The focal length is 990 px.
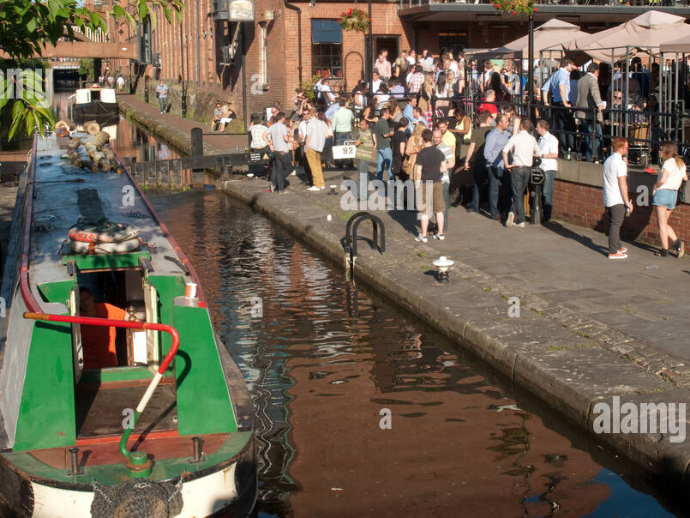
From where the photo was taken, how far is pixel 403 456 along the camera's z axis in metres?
8.61

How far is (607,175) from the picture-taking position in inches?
556

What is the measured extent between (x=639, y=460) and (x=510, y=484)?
1.08 m

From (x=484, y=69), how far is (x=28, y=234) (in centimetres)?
1927

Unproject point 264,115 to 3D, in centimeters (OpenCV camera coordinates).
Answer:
(-260, -465, 3204)

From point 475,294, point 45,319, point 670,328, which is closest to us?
point 45,319

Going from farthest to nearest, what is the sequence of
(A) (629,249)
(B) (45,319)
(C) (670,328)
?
(A) (629,249) > (C) (670,328) > (B) (45,319)

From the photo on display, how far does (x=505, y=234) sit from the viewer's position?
16583 mm

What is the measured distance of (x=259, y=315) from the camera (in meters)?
13.5

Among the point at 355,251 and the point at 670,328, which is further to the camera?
the point at 355,251

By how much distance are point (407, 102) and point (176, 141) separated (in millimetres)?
16485

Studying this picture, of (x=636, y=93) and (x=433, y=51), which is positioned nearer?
(x=636, y=93)

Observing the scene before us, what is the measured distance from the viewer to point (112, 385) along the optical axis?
27.9 ft

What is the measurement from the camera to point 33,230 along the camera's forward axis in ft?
34.4

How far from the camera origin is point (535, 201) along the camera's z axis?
17247 millimetres

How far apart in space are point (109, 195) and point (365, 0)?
896 inches

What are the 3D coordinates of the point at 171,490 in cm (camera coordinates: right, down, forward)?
(-116, 154, 671)

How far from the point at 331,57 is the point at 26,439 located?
1125 inches

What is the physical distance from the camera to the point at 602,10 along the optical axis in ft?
101

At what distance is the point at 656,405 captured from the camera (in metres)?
8.37

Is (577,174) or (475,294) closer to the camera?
(475,294)

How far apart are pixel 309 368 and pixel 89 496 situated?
470 centimetres

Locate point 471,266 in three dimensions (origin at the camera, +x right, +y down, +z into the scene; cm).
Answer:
(182, 10, 1419)
